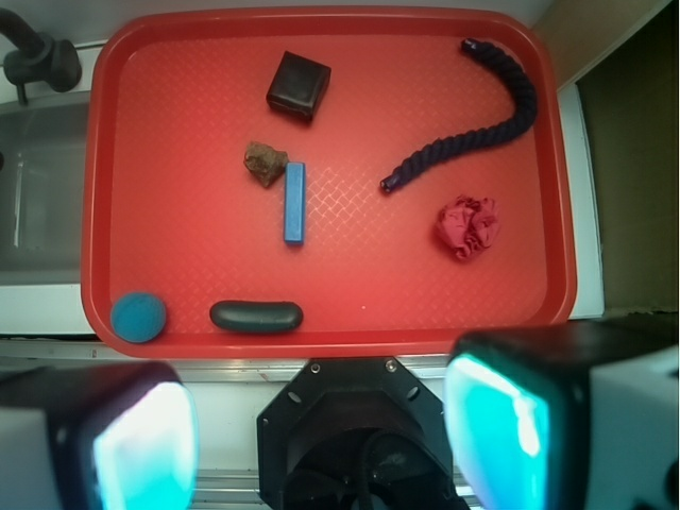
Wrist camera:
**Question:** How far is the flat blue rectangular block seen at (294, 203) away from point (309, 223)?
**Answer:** 32 mm

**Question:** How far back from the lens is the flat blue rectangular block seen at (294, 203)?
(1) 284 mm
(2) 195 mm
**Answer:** 1

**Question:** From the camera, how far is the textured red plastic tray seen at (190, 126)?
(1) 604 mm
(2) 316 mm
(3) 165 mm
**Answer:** 2

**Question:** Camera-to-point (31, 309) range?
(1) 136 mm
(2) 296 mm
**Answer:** 2

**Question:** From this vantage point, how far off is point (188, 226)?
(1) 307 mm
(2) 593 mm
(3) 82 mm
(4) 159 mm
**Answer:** 1

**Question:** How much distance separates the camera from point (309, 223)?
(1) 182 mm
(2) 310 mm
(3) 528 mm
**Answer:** 2

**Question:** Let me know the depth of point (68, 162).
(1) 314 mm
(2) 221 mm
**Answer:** 1

